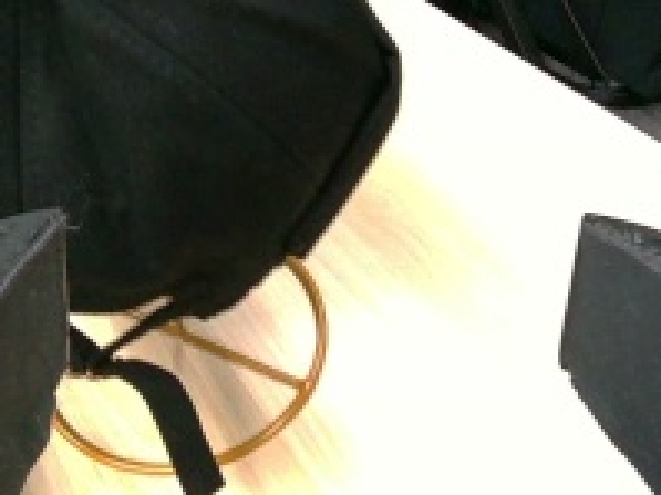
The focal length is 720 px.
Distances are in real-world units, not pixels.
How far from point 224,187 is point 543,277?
25.7 cm

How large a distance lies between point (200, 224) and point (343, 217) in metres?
0.242

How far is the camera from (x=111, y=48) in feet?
0.607

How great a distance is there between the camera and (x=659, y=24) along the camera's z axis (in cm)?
128.6

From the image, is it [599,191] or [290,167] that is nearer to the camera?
[290,167]

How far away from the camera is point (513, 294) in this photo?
410 mm

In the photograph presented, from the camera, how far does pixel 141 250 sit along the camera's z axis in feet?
0.682

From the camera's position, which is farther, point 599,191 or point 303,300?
point 599,191

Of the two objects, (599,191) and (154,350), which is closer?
(154,350)

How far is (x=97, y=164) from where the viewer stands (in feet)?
0.648

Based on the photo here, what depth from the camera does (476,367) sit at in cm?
38.2

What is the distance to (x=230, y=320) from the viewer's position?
1.311 ft

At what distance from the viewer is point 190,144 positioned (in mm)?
197

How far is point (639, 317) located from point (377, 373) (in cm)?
29.5

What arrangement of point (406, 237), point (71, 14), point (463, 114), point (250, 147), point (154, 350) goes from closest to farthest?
point (71, 14) < point (250, 147) < point (154, 350) < point (406, 237) < point (463, 114)

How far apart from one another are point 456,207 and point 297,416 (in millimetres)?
168

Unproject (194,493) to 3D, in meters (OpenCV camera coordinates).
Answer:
(-0.052, 0.093, 0.277)

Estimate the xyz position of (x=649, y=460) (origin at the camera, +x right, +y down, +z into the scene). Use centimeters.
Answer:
(3.6, 2.4, 9.0)

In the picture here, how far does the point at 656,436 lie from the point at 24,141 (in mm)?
170

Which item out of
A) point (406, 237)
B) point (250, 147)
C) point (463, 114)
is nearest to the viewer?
point (250, 147)

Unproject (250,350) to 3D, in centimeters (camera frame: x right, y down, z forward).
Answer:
(-4.3, 5.5, 38.7)

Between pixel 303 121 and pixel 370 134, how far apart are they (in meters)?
0.038

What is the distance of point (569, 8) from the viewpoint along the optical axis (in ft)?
4.585
